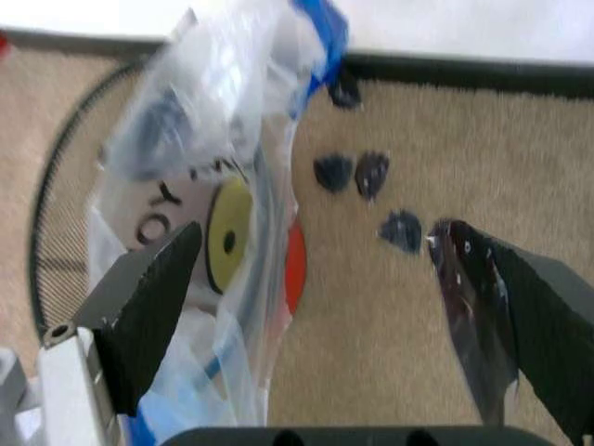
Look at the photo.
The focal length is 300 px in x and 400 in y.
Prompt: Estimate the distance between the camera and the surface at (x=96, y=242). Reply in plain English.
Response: From where the picture was taken, the surface at (x=96, y=242) is about 173 mm away.

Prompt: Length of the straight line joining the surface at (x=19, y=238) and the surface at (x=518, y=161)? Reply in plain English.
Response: The actual distance between the surface at (x=19, y=238) and the surface at (x=518, y=161) is close to 928 mm.

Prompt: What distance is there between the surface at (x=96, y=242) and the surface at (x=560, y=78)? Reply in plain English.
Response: The distance separating the surface at (x=96, y=242) and the surface at (x=560, y=78) is roughly 538 mm.

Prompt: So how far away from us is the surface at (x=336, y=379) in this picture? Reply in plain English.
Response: Seen from the camera, the surface at (x=336, y=379) lies at a depth of 437 mm.

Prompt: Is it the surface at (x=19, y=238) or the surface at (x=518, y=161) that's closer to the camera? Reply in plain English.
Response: Looking at the surface at (x=19, y=238) and the surface at (x=518, y=161), the camera sits closer to the surface at (x=518, y=161).

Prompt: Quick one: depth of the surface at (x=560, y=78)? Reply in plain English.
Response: In this image, the depth of the surface at (x=560, y=78) is roughly 394 mm.

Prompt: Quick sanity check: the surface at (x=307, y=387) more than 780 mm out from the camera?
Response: no

